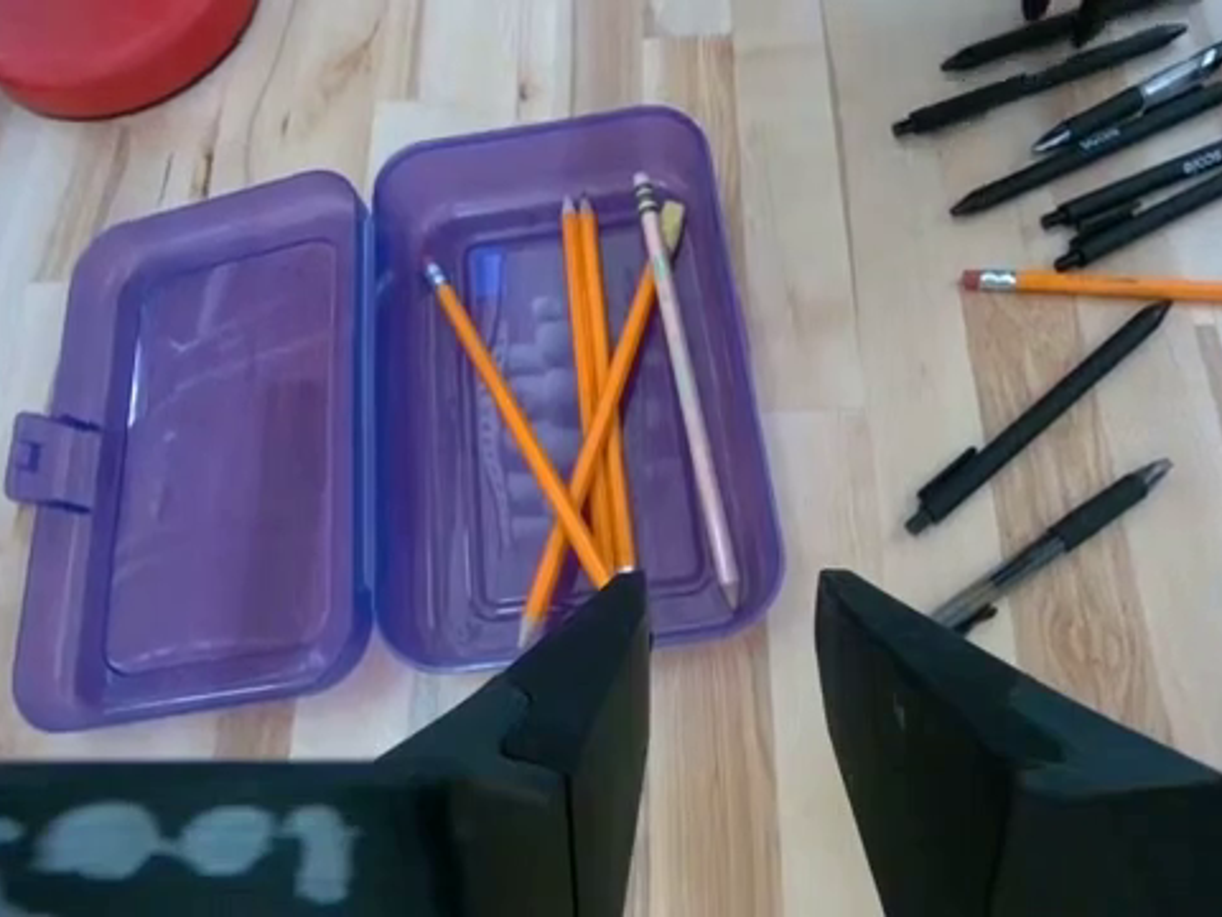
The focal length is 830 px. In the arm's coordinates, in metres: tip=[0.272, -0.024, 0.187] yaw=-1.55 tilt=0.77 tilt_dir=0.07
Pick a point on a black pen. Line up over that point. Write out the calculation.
Black pen: at (955, 110)
Where the gripper would land: (727, 751)
Gap right in the picture ≈ 0.111 m
Gap up in the picture ≈ 0.268 m
Picture right, in the arm's axes = (cos(yaw), sin(yaw)) = (cos(-1.55), sin(-1.55)) = (0.021, -1.000)
Picture up, in the arm's axes = (-sin(yaw), cos(yaw)) = (1.000, 0.021)
Move = gap right × picture right + gap up × picture up = 0.111 × (0.021, -1.000) + 0.268 × (1.000, 0.021) = (0.270, -0.105) m
New position = tip + move = (0.272, -0.024) + (0.270, -0.105) = (0.542, -0.129) m
Distance to move = √(0.270² + (-0.105)²) = 0.290 m
Already lined up (within 0.02 m)? 0.290 ≥ 0.02, so no
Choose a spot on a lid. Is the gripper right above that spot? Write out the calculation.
Lid: at (182, 467)
Where the gripper would land: (727, 751)
Gap right in the picture ≈ -0.222 m
Gap up in the picture ≈ 0.112 m
Picture right, in the arm's axes = (cos(yaw), sin(yaw)) = (cos(-1.55), sin(-1.55)) = (0.021, -1.000)
Picture up, in the arm's axes = (-sin(yaw), cos(yaw)) = (1.000, 0.021)
Move = gap right × picture right + gap up × picture up = -0.222 × (0.021, -1.000) + 0.112 × (1.000, 0.021) = (0.107, 0.224) m
New position = tip + move = (0.272, -0.024) + (0.107, 0.224) = (0.379, 0.200) m
Distance to move = √(0.107² + 0.224²) = 0.248 m
Lined up (within 0.02 m)? 0.248 ≥ 0.02, so no
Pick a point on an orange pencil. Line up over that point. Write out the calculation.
Orange pencil: at (991, 281)
Where the gripper would land: (727, 751)
Gap right in the picture ≈ 0.115 m
Gap up in the picture ≈ 0.181 m
Picture right, in the arm's axes = (cos(yaw), sin(yaw)) = (cos(-1.55), sin(-1.55)) = (0.021, -1.000)
Picture up, in the arm's axes = (-sin(yaw), cos(yaw)) = (1.000, 0.021)
Move = gap right × picture right + gap up × picture up = 0.115 × (0.021, -1.000) + 0.181 × (1.000, 0.021) = (0.183, -0.111) m
New position = tip + move = (0.272, -0.024) + (0.183, -0.111) = (0.455, -0.135) m
Distance to move = √(0.183² + (-0.111)²) = 0.214 m
Already lined up (within 0.02 m)? 0.214 ≥ 0.02, so no
